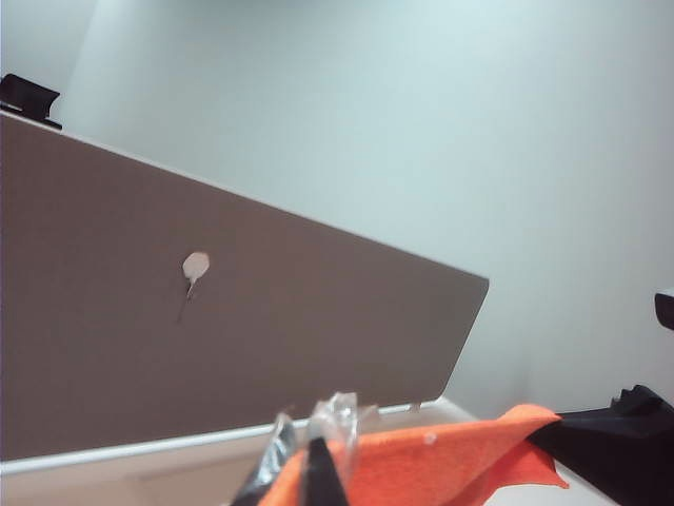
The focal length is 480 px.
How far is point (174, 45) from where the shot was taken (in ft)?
8.534

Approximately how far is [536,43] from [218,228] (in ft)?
4.034

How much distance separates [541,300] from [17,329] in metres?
1.164

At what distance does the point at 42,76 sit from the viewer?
2.747 m

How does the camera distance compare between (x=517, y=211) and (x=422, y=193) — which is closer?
(x=517, y=211)

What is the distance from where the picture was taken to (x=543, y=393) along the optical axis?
1.237 metres

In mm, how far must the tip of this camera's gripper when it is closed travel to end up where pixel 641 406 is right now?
270

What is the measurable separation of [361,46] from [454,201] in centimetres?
76.6

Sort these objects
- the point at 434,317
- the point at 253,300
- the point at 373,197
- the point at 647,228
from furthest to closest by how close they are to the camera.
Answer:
the point at 373,197
the point at 647,228
the point at 434,317
the point at 253,300

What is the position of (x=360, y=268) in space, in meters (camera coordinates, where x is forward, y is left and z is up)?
(0.739, -0.023, -0.022)

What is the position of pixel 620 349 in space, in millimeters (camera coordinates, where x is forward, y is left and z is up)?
(1139, -651, -225)

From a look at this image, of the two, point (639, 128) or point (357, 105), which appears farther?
point (357, 105)

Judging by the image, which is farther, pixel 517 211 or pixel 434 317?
pixel 517 211

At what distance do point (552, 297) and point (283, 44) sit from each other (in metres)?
1.553

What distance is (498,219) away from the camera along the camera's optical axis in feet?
4.448

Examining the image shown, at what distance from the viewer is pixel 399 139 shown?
1621mm

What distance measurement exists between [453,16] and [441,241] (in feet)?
2.461

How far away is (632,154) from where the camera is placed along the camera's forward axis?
118.0 cm

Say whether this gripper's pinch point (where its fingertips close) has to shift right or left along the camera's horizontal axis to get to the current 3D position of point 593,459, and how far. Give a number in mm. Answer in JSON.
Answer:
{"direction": "right", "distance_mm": 147}

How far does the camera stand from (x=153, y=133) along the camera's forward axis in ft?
8.543

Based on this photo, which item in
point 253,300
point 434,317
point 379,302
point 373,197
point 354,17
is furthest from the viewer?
point 354,17

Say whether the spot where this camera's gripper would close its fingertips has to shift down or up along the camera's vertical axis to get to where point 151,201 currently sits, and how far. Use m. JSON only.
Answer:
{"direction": "up", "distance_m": 0.089}

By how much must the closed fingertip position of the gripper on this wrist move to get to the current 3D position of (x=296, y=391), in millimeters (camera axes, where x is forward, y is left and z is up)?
(644, 67, -174)

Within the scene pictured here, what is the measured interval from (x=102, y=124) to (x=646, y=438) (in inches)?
129.79

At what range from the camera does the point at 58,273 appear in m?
0.430

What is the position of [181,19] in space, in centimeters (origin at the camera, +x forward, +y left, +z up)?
(259.4, 88.7, 126.7)

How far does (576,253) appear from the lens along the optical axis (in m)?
1.221
